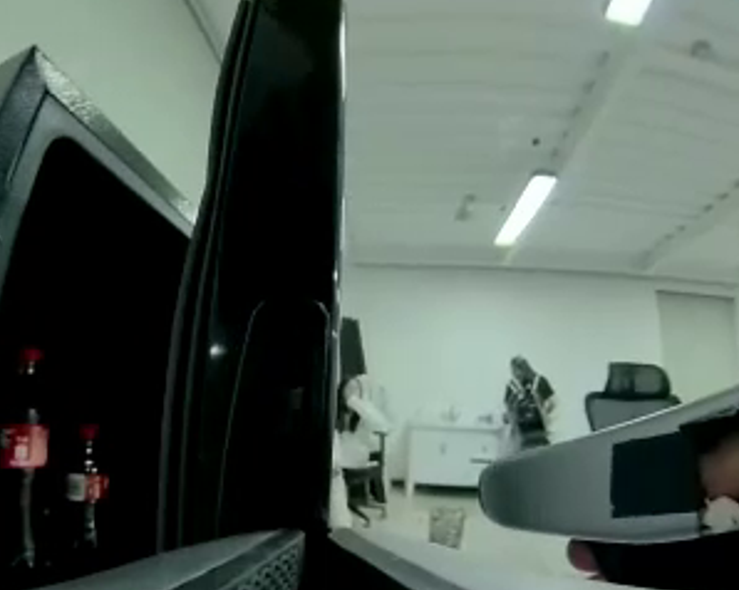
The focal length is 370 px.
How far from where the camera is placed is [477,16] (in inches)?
77.17

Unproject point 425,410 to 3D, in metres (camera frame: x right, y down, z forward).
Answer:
(0.618, 1.219, 3.900)

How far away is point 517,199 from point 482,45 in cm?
190.5

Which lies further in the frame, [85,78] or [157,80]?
[157,80]

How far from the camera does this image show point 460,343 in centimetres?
416.1

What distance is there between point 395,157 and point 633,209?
259.9cm

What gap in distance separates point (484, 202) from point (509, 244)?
88.9 centimetres

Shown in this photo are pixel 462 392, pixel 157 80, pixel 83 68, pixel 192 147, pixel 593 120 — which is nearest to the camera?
pixel 83 68

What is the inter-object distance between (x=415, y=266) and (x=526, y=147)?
1.88 metres

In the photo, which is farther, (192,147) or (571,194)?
(571,194)

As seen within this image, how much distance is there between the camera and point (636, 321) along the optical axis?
4.25 m

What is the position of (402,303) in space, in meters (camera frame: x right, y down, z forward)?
(0.386, 0.096, 4.337)

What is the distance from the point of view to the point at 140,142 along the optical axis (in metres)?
1.20

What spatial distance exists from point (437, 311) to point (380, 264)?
2.874 feet

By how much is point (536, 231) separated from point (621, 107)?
2.01 meters

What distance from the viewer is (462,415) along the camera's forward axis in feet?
12.71

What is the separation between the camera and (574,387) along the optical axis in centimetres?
396.9

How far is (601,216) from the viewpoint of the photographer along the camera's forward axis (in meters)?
3.90

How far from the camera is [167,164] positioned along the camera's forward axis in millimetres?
1402

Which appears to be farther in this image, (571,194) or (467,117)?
(571,194)

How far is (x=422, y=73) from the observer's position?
2.40 metres

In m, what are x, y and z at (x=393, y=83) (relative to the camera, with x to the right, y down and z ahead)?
(0.192, -1.462, 2.486)

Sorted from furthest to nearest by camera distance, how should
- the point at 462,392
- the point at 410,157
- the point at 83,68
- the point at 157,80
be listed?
1. the point at 462,392
2. the point at 410,157
3. the point at 157,80
4. the point at 83,68
